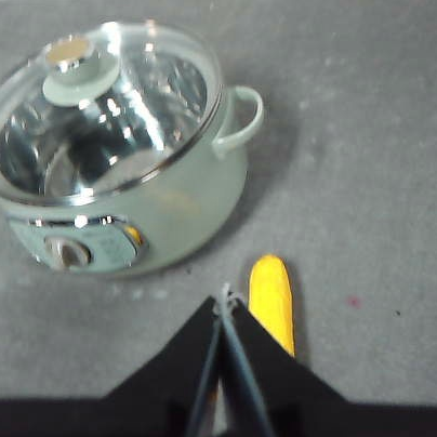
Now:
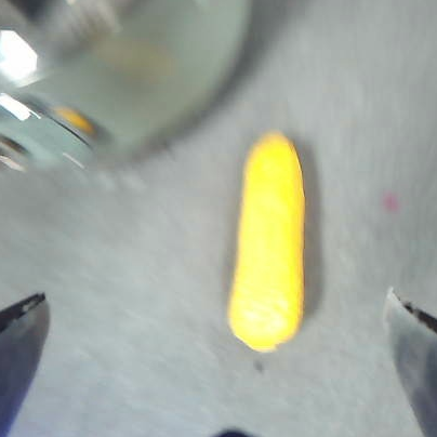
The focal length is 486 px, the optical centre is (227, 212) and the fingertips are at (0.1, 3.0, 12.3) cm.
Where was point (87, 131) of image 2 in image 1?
[136, 240]
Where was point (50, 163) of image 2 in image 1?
[104, 265]
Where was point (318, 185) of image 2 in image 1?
[301, 292]
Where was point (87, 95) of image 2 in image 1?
[138, 216]
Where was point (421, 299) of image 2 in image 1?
[384, 369]
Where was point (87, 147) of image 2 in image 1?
[133, 253]
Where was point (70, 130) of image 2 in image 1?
[126, 236]
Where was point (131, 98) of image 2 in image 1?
[169, 220]
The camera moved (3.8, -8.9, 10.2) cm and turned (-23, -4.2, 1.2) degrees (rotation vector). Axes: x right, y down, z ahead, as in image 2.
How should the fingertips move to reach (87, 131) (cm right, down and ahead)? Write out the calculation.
In image 1: (136, 240)
Lens distortion: small
Without the rotation = (136, 240) rotated by (23, 4.2, -1.2) degrees = (167, 40)
Parallax in y = 40 - 131 = -91 px
Pixels from centre = 40 - 212 = -172 px
Depth = (focal length * move down - pixels from centre * move ahead) / parallax = (486 * (-8.9) - (-172) * 10.2) / (-91) = (-4325.4 - (-1754.4)) / (-91) = -2571 / (-91) = 28.3 cm
Right of the camera = (x - centre x) * depth / focal length = (87 - 227) * 28.3 / 486 = -8.2 cm
Down from the camera = (y - centre y) * depth / focal length = (131 - 212) * 28.3 / 486 = -4.7 cm
From the fingertips = (right, down, depth) - fingertips = (-8.2, -4.7, 28.3) - (0.1, 3.0, 12.3) = (-8.3, -7.7, 16.0) cm
Between the fingers? no
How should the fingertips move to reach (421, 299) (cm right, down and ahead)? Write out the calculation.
In image 1: (384, 369)
Lens distortion: small
Without the rotation = (384, 369) rotated by (23, 4.2, -1.2) degrees = (418, 166)
Parallax in y = 166 - 299 = -133 px
Pixels from centre = 166 - 212 = -46 px
Depth = (focal length * move down - pixels from centre * move ahead) / parallax = (486 * (-8.9) - (-46) * 10.2) / (-133) = (-4325.4 - (-469.2)) / (-133) = -3856.2 / (-133) = 29.0 cm
Right of the camera = (x - centre x) * depth / focal length = (421 - 227) * 29.0 / 486 = 11.6 cm
Down from the camera = (y - centre y) * depth / focal length = (299 - 212) * 29.0 / 486 = 5.2 cm
From the fingertips = (right, down, depth) - fingertips = (11.6, 5.2, 29.0) - (0.1, 3.0, 12.3) = (11.5, 2.2, 16.7) cm
Between the fingers? no
